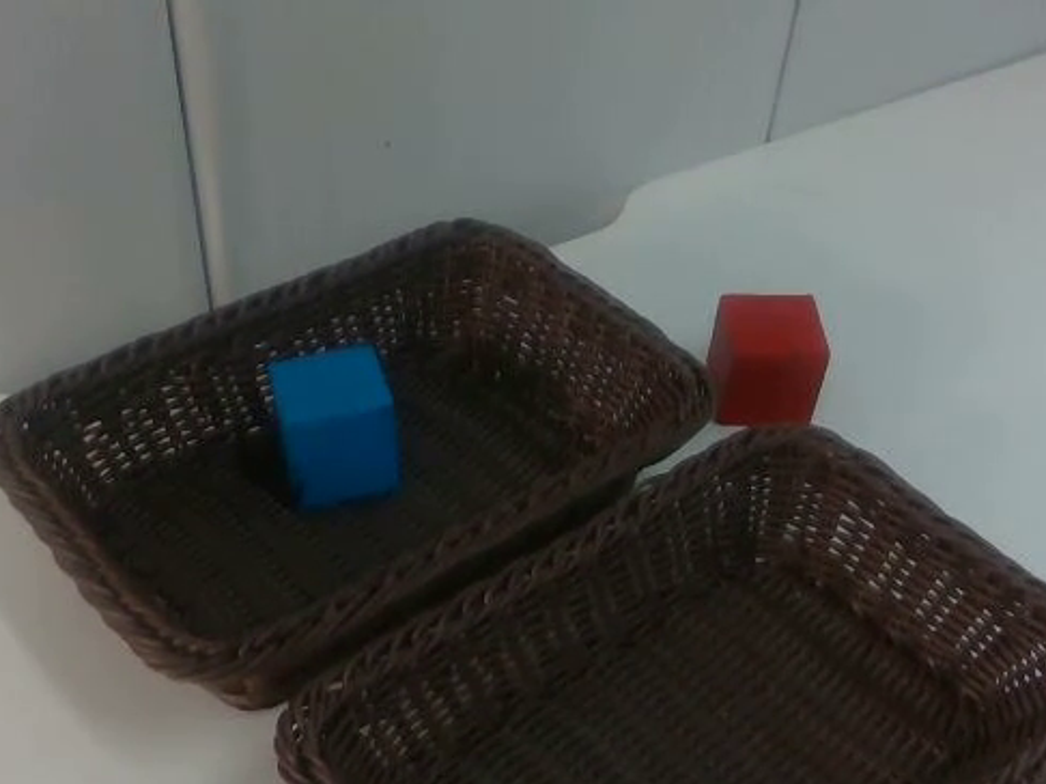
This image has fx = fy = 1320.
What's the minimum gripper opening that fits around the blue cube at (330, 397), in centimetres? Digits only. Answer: 5.1
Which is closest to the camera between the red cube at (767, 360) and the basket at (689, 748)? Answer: basket
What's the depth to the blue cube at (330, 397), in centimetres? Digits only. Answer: 58.3
